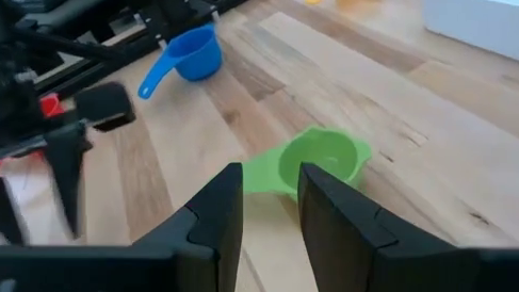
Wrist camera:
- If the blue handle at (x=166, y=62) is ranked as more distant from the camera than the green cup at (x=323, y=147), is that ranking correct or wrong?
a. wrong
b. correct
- b
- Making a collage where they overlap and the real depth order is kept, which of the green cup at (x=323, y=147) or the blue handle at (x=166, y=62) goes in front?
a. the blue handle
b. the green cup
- b
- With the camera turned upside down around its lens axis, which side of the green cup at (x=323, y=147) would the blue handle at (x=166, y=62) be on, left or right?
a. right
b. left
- a
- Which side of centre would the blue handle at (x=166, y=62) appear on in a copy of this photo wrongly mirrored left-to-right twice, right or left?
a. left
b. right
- a
